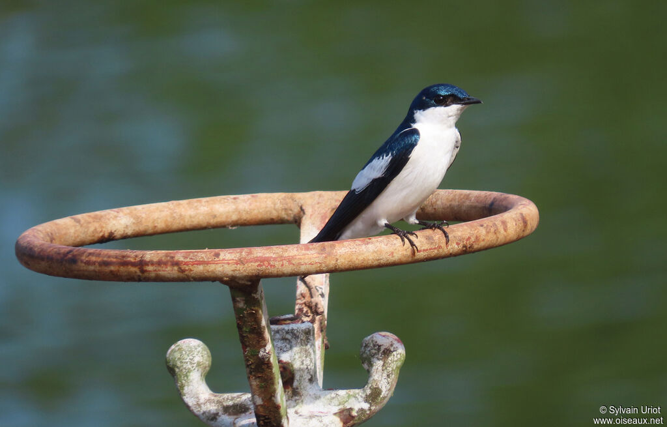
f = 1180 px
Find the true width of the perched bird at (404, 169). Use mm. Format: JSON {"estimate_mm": 58}
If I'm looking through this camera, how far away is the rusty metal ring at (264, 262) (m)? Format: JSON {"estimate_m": 0.524}
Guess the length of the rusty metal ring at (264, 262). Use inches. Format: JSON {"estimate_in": 9.9}
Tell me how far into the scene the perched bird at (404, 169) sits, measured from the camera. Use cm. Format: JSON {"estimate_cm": 67.8}
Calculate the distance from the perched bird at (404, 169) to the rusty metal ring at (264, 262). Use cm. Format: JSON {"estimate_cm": 17.6}
